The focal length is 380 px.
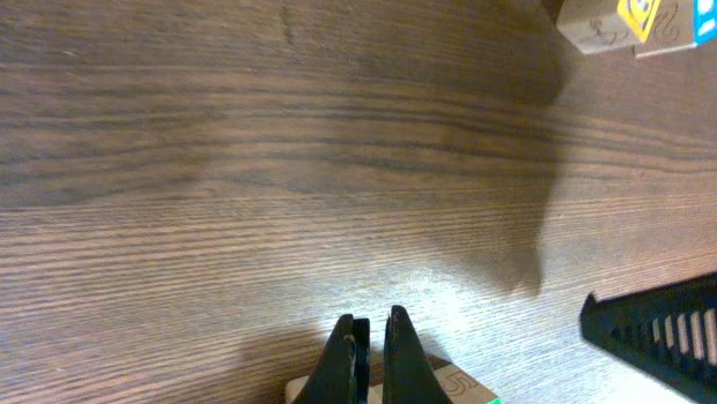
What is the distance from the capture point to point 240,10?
0.123 m

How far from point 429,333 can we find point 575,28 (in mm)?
171

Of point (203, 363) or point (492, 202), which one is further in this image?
point (492, 202)

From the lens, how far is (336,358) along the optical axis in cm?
7.1

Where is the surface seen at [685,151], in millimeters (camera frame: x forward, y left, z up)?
(278, -248, 38)

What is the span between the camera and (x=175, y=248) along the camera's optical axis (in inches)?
4.88

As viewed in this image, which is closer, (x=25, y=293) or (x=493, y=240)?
(x=25, y=293)

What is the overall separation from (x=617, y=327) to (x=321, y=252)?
153mm

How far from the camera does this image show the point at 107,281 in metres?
0.116

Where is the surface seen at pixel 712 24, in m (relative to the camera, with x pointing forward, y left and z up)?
(0.208, -0.201, 0.100)

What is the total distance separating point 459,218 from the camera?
0.180 metres

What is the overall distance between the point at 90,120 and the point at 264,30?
61mm

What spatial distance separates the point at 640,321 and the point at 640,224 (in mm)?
118

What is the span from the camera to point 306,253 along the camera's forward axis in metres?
0.146

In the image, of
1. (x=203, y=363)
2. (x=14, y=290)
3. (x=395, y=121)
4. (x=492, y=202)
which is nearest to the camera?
(x=14, y=290)

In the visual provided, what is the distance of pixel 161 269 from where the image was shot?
0.123 meters

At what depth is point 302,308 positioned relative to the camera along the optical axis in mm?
148

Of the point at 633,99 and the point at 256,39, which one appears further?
the point at 633,99

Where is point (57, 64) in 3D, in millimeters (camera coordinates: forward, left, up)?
(104, 84, 38)

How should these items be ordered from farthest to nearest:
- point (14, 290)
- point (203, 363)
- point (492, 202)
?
point (492, 202) → point (203, 363) → point (14, 290)

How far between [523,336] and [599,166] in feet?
0.374

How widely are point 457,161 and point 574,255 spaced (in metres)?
0.116

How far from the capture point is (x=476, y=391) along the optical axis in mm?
175
